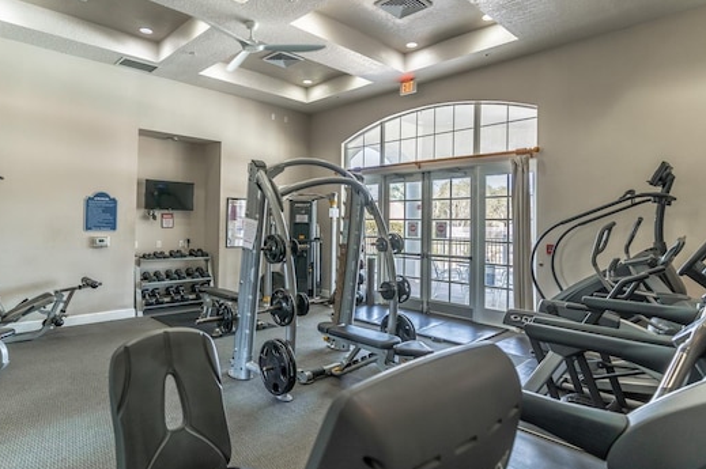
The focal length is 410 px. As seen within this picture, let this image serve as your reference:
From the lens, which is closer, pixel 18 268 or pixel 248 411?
pixel 248 411

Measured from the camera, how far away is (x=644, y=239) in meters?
4.78

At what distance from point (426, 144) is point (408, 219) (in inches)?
50.7

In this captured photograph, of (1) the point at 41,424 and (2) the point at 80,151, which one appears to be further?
(2) the point at 80,151

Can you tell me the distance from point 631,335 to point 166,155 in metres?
7.00

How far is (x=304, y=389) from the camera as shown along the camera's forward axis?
3670 millimetres

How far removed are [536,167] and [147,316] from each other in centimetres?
606

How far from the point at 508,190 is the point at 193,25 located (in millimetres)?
4716

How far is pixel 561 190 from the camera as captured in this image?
5287 millimetres

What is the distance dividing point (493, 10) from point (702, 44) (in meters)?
2.17

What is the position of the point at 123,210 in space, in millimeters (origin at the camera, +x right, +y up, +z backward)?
(-3450, 373, -5867)

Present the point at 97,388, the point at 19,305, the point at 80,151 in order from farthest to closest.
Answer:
1. the point at 80,151
2. the point at 19,305
3. the point at 97,388

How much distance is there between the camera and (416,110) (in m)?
6.75

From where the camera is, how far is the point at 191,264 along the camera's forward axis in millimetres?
7092

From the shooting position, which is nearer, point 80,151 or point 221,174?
point 80,151

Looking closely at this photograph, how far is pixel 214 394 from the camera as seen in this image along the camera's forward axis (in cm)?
143

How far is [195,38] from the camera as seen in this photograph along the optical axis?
188 inches

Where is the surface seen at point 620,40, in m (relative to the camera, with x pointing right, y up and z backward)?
(3.09, 2.26, -4.78)

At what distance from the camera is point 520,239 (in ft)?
18.1

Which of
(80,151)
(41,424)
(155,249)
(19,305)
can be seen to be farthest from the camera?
(155,249)

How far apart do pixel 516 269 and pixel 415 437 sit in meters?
5.37

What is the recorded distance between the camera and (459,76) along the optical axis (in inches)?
242

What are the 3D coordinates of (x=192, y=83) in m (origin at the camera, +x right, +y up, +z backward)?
(-2.66, 2.51, -6.44)
